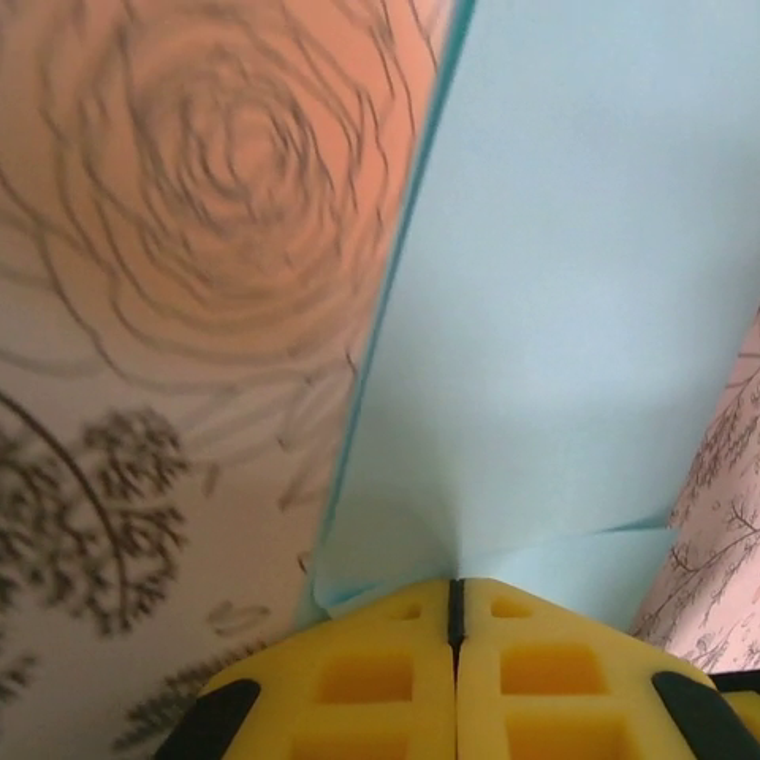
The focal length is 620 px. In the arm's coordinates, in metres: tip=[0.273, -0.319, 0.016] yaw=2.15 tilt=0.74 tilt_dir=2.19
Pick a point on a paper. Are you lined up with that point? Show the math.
Paper: pixel (624, 154)
Going straight down, the gripper lands at: (444, 599)
Error right in the picture ~ 0.034 m
Error up in the picture ~ 0.063 m
Picture right, in the arm's axes = (cos(yaw), sin(yaw)) = (cos(2.15), sin(2.15)) = (-0.547, 0.837)
Picture up, in the arm's axes = (-sin(yaw), cos(yaw)) = (-0.837, -0.547)
Move = error right * picture right + error up * picture up = 0.034 * (-0.547, 0.837) + 0.063 * (-0.837, -0.547) = (-0.071, -0.006) m
New position = tip + move = (0.273, -0.319) + (-0.071, -0.006) = (0.202, -0.325) m
Distance to move = sqrt((-0.071)**2 + (-0.006)**2) = 0.071 m
Lined up (within 0.02 m)? 0.071 >= 0.02, so no
